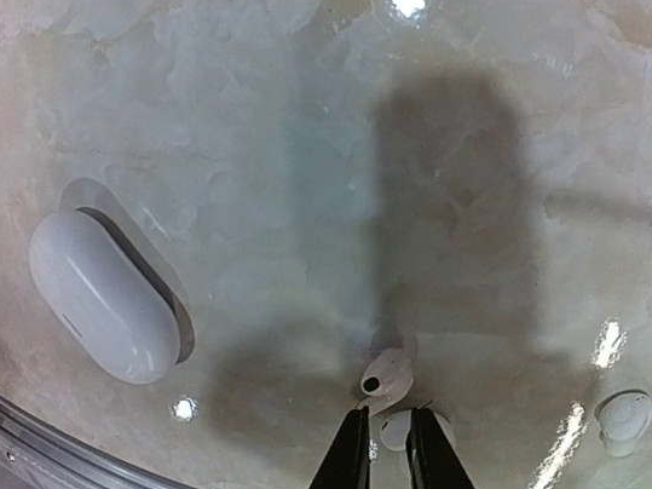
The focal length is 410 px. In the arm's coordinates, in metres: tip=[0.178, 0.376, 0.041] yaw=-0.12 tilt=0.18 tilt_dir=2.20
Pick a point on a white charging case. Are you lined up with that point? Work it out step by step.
White charging case: at (90, 285)
Going straight down, the gripper lands at: (397, 374)
Offset right in the image ≈ -0.092 m
Offset up in the image ≈ 0.029 m
Image right, in the arm's axes = (cos(yaw), sin(yaw)) = (cos(-0.12), sin(-0.12)) = (0.993, -0.120)
Image up, in the arm's axes = (-sin(yaw), cos(yaw)) = (0.120, 0.993)
Move = offset right × image right + offset up × image up = -0.092 × (0.993, -0.120) + 0.029 × (0.120, 0.993) = (-0.088, 0.040) m
New position = tip + move = (0.178, 0.376) + (-0.088, 0.040) = (0.090, 0.416) m
Length of the move = √((-0.088)² + 0.040²) = 0.097 m
Lined up (within 0.02 m)? 0.097 ≥ 0.02, so no
